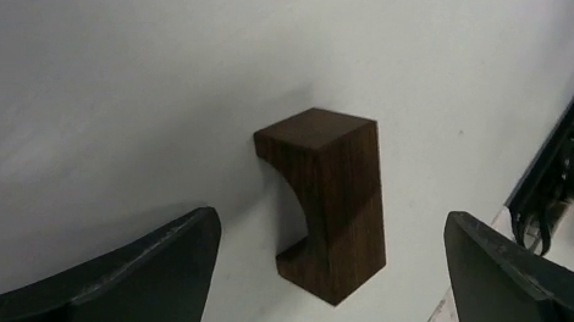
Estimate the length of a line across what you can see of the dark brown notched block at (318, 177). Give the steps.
Physical size ≈ 6.8 cm
Edge pixels: (313, 109), (328, 302)
Apparent size = √((328 − 313)² + (302 − 109)²) = 194 px
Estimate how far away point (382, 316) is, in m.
0.252
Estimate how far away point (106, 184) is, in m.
0.125
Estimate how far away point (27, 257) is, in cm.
11.4
